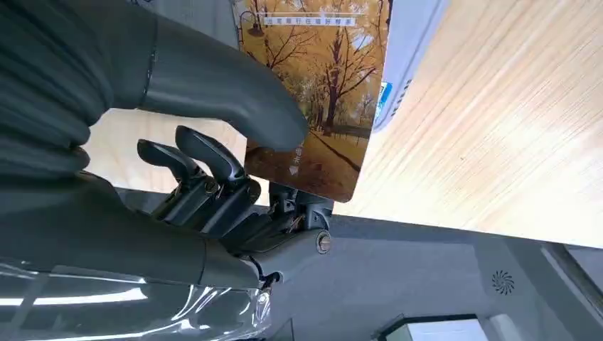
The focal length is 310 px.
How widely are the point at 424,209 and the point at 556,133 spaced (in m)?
0.12

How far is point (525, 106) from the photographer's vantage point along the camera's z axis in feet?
0.69

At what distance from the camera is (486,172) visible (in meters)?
0.26

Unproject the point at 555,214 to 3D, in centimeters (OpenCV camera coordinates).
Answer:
(26.7, 4.4, 32.1)

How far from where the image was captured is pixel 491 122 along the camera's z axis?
21.7cm

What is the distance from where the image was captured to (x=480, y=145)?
0.23m

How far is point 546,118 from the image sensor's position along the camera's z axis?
22.0 centimetres

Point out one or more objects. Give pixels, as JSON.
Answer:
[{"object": "pale sensor", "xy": [406, 64]}, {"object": "card", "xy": [320, 93]}]

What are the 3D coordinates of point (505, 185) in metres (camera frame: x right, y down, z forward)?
(0.183, 0.011, 0.273)

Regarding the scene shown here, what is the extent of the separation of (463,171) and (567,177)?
109mm

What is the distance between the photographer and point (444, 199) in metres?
0.28

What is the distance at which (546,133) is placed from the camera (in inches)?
9.10

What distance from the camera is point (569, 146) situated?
0.24 m

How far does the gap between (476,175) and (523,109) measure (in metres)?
0.07

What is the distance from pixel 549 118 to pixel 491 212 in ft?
0.38
